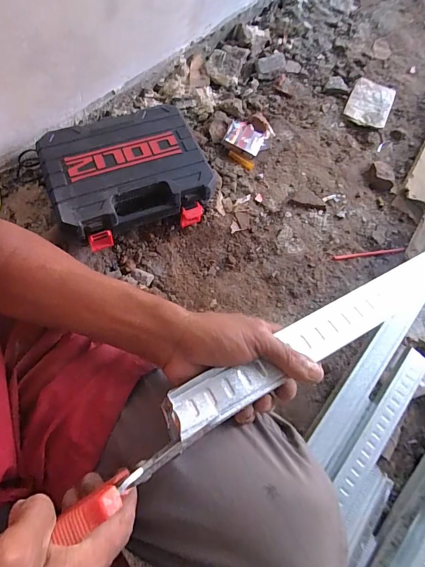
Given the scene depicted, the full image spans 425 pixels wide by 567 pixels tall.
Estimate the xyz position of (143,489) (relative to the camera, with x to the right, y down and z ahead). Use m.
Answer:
(-0.055, 0.149, 0.281)

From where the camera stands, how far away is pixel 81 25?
1.592ft

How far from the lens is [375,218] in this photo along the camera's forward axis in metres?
0.78

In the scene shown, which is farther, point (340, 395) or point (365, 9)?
point (365, 9)

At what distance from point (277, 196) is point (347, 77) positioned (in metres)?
0.43

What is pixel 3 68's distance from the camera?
0.45 metres

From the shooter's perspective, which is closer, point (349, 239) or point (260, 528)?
point (260, 528)

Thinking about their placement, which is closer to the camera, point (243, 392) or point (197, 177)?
point (243, 392)

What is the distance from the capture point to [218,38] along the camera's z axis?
819 millimetres

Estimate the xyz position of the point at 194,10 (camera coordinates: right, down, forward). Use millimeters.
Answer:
(-38, -625, 667)

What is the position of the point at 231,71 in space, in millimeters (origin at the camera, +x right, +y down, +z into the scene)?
(51, -551, 796)

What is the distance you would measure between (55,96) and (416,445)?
891 mm

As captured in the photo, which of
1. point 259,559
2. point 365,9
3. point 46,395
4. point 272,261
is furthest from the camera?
point 365,9

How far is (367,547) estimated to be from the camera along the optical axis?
1.888 feet

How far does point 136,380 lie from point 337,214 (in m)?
0.61

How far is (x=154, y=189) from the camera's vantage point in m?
0.56

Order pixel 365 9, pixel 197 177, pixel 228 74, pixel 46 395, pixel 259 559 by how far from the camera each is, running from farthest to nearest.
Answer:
pixel 365 9 → pixel 228 74 → pixel 197 177 → pixel 46 395 → pixel 259 559

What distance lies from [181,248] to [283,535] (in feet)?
1.60

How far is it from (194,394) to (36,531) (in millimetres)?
124

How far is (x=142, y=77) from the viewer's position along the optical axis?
709mm

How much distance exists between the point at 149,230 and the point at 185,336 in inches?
17.34

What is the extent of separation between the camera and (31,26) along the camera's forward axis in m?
0.42

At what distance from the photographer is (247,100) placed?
31.54 inches
